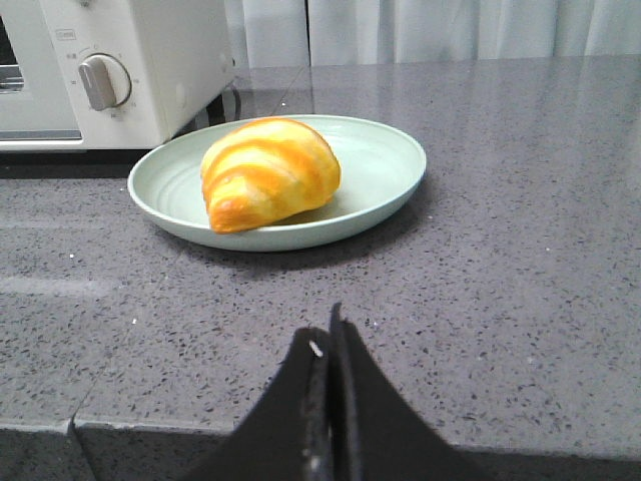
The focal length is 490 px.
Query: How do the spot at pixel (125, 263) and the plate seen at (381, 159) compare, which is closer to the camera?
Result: spot at pixel (125, 263)
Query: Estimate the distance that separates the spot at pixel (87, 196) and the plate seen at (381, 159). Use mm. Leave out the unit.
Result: 218
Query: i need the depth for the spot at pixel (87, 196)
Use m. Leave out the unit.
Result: 0.364
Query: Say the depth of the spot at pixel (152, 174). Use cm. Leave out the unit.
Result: 34.3
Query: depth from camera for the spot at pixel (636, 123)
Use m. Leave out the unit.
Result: 0.436
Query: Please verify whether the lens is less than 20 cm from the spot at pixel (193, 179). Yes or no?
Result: no
